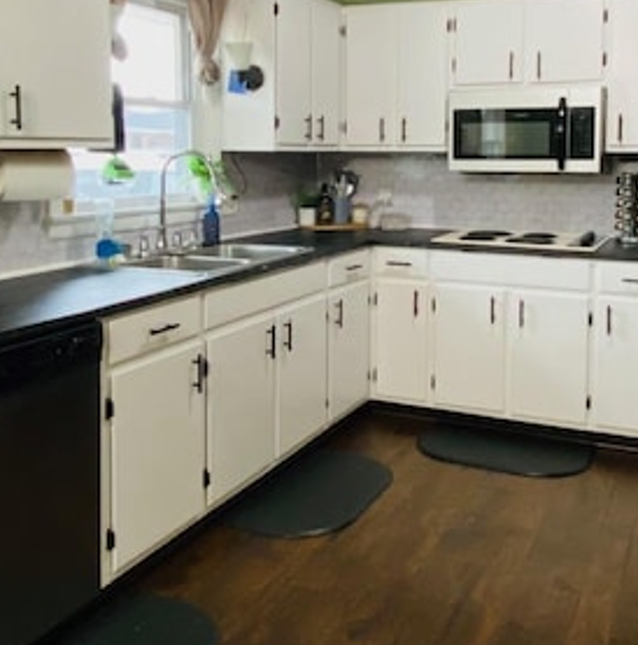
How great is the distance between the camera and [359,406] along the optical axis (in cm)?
409

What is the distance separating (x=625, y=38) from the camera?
11.7 feet

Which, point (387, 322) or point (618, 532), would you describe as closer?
point (618, 532)

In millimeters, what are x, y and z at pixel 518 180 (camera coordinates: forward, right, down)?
(4174, 1087, -784)

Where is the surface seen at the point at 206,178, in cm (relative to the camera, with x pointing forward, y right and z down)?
(356, -50, -67)

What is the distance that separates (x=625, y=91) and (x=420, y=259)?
1.29m

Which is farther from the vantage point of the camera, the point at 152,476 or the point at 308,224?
the point at 308,224

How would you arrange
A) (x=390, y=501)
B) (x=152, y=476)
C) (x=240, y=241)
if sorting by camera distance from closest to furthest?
(x=152, y=476) → (x=390, y=501) → (x=240, y=241)

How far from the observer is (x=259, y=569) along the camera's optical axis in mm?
2796

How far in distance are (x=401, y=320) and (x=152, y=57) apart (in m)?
1.73

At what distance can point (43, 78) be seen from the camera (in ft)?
7.97

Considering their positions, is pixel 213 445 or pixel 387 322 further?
pixel 387 322

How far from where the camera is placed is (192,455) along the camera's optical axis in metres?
2.83

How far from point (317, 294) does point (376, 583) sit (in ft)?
4.21

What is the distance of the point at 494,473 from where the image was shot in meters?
3.48

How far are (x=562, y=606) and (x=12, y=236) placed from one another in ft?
7.12

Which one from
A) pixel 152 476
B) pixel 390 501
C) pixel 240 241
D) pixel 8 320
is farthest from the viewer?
pixel 240 241

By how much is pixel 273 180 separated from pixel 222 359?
5.56ft

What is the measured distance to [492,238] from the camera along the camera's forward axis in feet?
12.8

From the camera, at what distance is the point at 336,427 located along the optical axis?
3962 millimetres

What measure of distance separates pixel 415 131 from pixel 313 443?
169 cm

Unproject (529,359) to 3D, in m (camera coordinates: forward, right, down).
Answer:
(3.69, 0.99, 0.15)

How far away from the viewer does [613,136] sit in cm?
368
